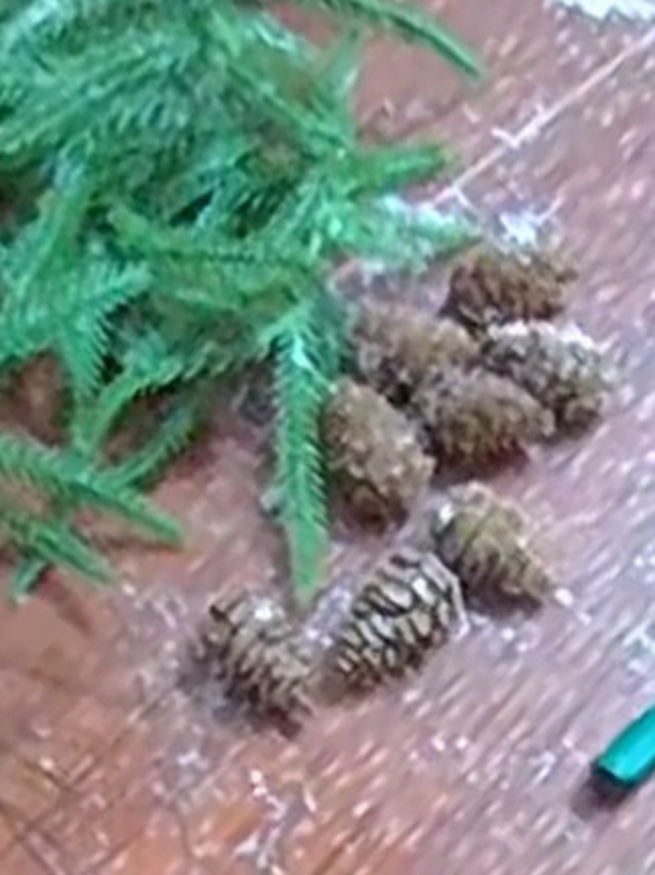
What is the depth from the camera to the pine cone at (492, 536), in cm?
39.4
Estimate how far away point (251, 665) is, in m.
0.372
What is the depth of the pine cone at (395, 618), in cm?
38.7
